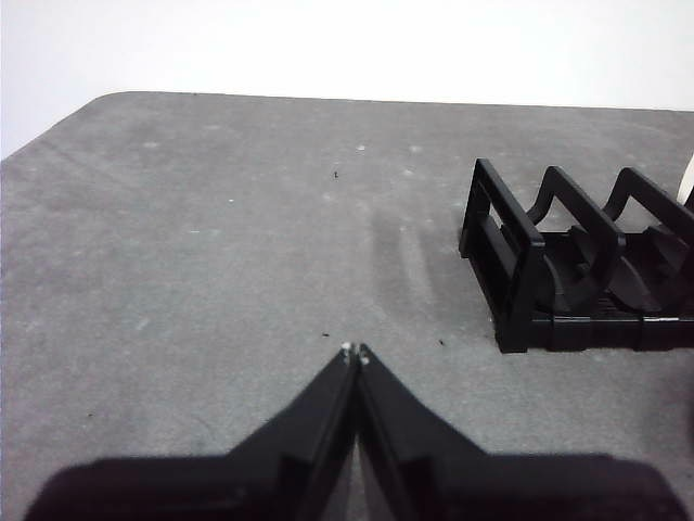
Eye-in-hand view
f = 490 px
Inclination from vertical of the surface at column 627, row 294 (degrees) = 76
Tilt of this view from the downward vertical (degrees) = 56
